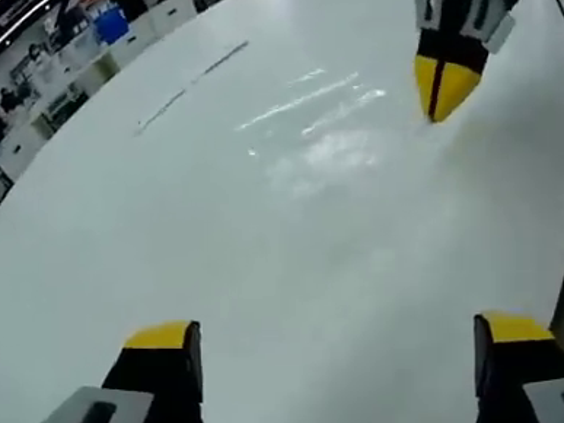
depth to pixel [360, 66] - 35.7 centimetres
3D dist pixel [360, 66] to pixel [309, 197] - 21.3 centimetres
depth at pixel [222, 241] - 26.9 centimetres
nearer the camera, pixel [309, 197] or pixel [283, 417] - pixel [283, 417]
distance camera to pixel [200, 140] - 38.6 centimetres
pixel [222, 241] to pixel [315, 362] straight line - 13.4 centimetres
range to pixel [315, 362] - 18.0 centimetres
